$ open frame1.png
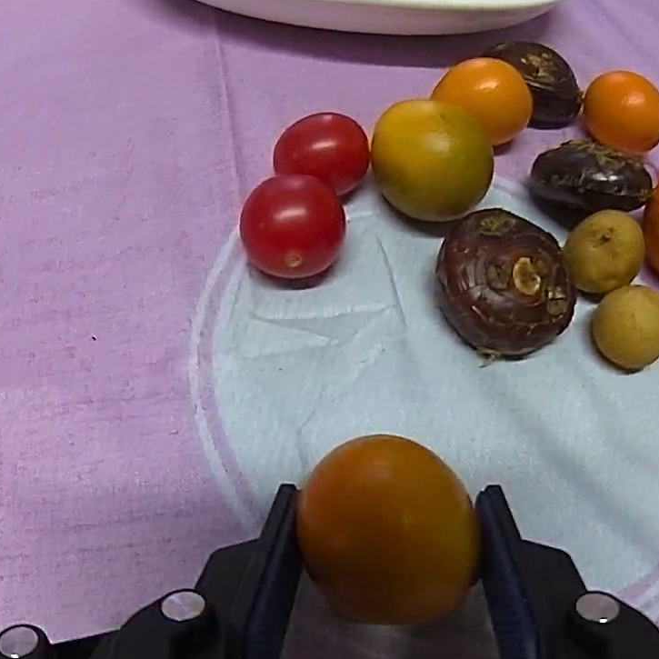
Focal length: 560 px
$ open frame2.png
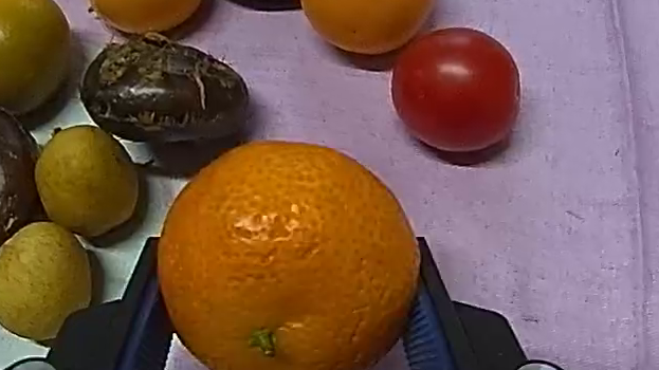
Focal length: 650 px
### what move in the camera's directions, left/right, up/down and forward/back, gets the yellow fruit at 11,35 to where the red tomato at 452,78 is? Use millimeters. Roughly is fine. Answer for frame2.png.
right 115; down 13; back 29

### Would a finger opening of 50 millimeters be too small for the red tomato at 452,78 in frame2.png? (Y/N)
N

